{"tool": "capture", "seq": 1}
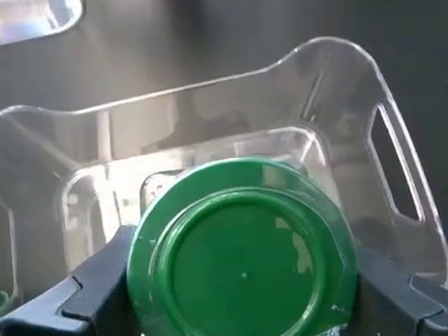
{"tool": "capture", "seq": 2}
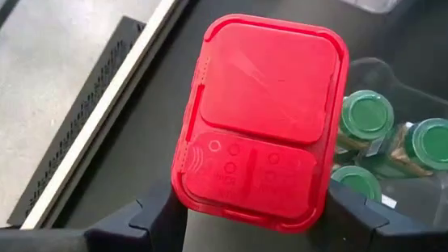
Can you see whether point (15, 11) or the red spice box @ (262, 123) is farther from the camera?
point (15, 11)
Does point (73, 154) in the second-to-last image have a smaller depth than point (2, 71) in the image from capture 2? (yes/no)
yes
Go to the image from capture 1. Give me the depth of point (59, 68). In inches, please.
14.3
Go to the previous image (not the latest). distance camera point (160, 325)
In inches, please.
2.9
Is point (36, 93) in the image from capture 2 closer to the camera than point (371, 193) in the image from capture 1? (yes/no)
no
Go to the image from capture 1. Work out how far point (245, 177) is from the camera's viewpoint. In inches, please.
3.1
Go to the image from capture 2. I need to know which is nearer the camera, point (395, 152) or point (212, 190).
point (212, 190)
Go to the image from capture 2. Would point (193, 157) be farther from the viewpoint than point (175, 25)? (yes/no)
no
